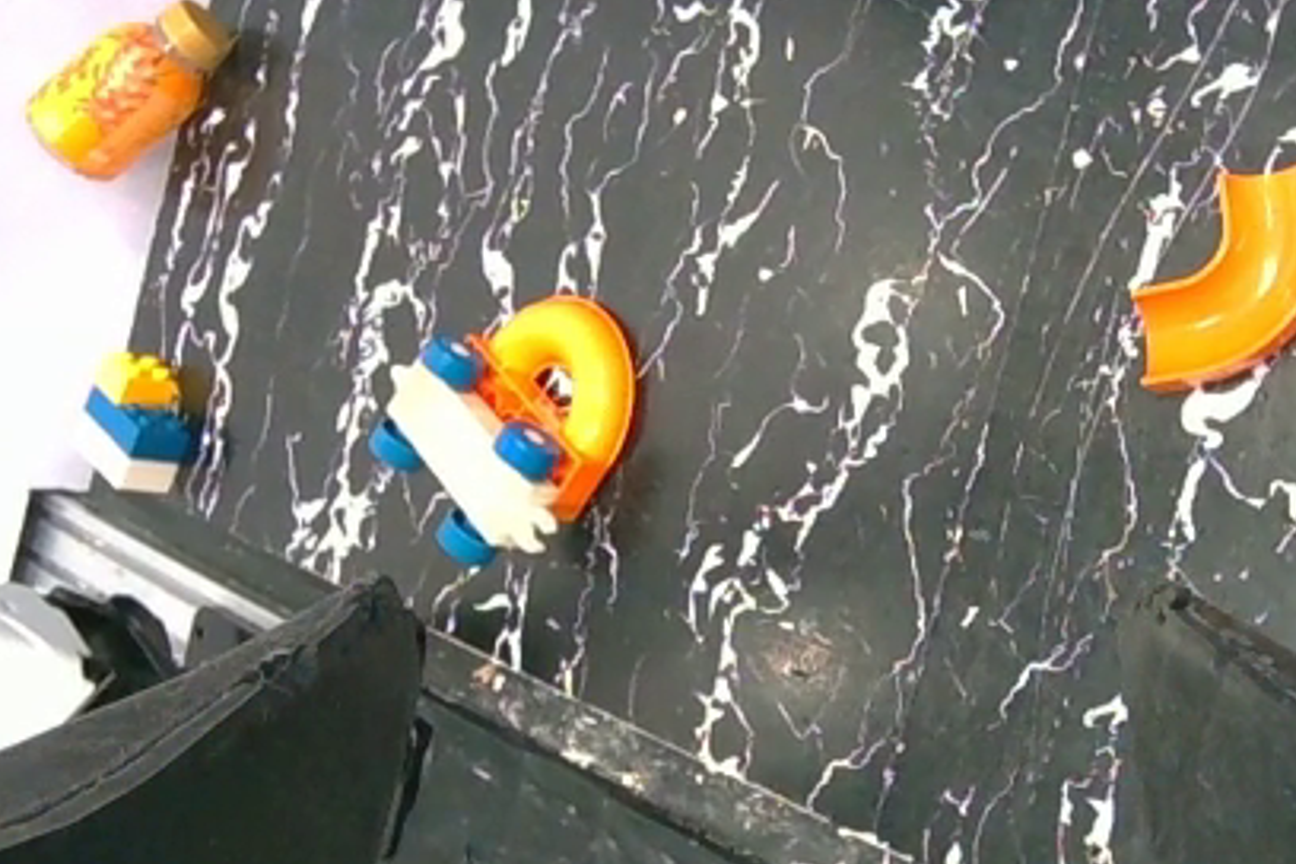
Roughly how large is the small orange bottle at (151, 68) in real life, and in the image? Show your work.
Real span ≈ 12.4 cm
Opposite edges: (54, 154), (212, 16)
Apparent span = √((212 − 54)² + (154 − 16)²) = 210 px
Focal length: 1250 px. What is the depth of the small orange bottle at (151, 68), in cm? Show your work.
Depth = focal length × real span ÷ apparent span = 1250 × 12.4 ÷ 210 = 73.8 cm
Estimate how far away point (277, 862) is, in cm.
11.3
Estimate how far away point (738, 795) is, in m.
0.490
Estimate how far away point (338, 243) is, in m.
0.672
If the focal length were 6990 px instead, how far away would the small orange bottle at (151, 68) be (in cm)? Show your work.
Depth = focal length × real span ÷ apparent span = 6990 × 12.4 ÷ 210 = 412.7 cm
